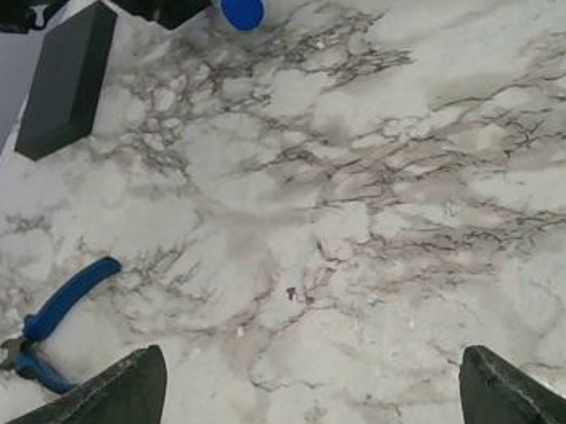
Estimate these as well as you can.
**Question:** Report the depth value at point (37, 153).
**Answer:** 0.701 metres

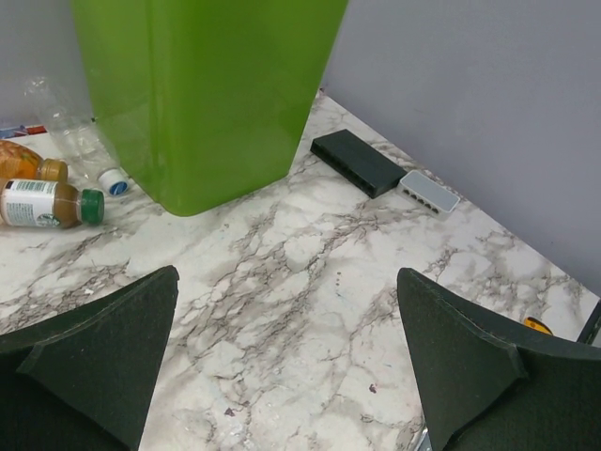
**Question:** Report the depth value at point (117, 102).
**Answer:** 0.451 metres

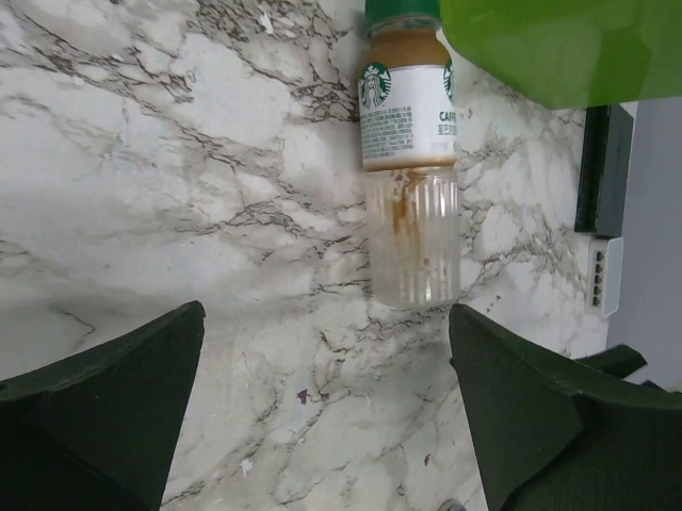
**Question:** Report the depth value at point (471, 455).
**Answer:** 0.380 metres

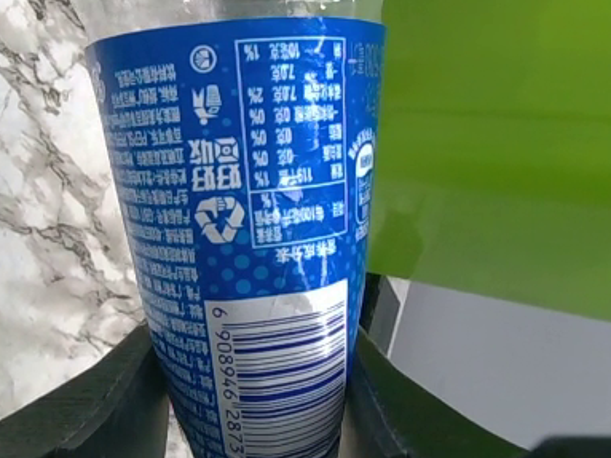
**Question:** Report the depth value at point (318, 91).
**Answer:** 0.091 metres

